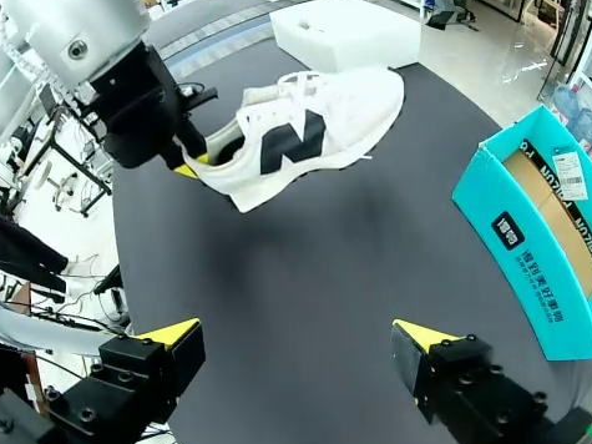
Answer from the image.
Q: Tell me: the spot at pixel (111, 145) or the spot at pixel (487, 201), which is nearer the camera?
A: The spot at pixel (111, 145)
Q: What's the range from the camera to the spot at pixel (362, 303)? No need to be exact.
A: 15 in
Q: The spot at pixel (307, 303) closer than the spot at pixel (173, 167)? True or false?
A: False
